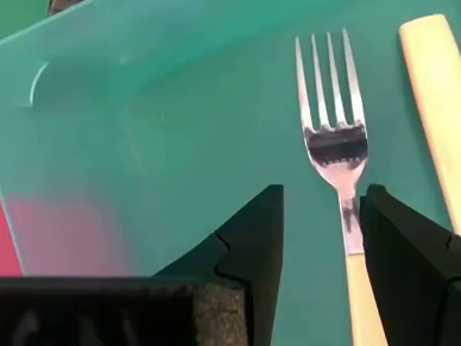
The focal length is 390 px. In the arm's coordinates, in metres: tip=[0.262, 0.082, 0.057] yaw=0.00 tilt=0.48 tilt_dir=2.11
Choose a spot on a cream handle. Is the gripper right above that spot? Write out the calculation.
Cream handle: pixel (429, 45)
Where the gripper would land: (338, 190)
Gap right in the picture ≈ 0.034 m
Gap up in the picture ≈ 0.054 m
Picture right, in the arm's axes = (cos(yaw), sin(yaw)) = (cos(0.00), sin(0.00)) = (1.000, 0.000)
Picture up, in the arm's axes = (-sin(yaw), cos(yaw)) = (0.000, 1.000)
Move = gap right * picture right + gap up * picture up = 0.034 * (1.000, 0.000) + 0.054 * (0.000, 1.000) = (0.034, 0.054) m
New position = tip + move = (0.262, 0.082) + (0.034, 0.054) = (0.296, 0.136) m
Distance to move = sqrt(0.034^2 + 0.054^2) = 0.064 m
Lined up (within 0.02 m)? 0.064 >= 0.02, so no
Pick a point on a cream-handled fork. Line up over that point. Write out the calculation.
Cream-handled fork: pixel (336, 142)
Where the gripper would land: (338, 190)
Gap right in the picture ≈ -0.001 m
Gap up in the picture ≈ 0.018 m
Picture right, in the arm's axes = (cos(yaw), sin(yaw)) = (cos(0.00), sin(0.00)) = (1.000, 0.000)
Picture up, in the arm's axes = (-sin(yaw), cos(yaw)) = (0.000, 1.000)
Move = gap right * picture right + gap up * picture up = -0.001 * (1.000, 0.000) + 0.018 * (0.000, 1.000) = (-0.001, 0.018) m
New position = tip + move = (0.262, 0.082) + (-0.001, 0.018) = (0.261, 0.100) m
Distance to move = sqrt((-0.001)^2 + 0.018^2) = 0.018 m
Lined up already (within 0.02 m)? 0.018 < 0.02, so yes
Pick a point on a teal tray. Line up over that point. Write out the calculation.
Teal tray: pixel (136, 106)
Where the gripper would land: (338, 190)
Gap right in the picture ≈ -0.097 m
Gap up in the picture ≈ 0.036 m
Picture right, in the arm's axes = (cos(yaw), sin(yaw)) = (cos(0.00), sin(0.00)) = (1.000, 0.000)
Picture up, in the arm's axes = (-sin(yaw), cos(yaw)) = (0.000, 1.000)
Move = gap right * picture right + gap up * picture up = -0.097 * (1.000, 0.000) + 0.036 * (0.000, 1.000) = (-0.097, 0.036) m
New position = tip + move = (0.262, 0.082) + (-0.097, 0.036) = (0.165, 0.118) m
Distance to move = sqrt((-0.097)^2 + 0.036^2) = 0.103 m
Lined up already (within 0.02 m)? 0.103 >= 0.02, so no
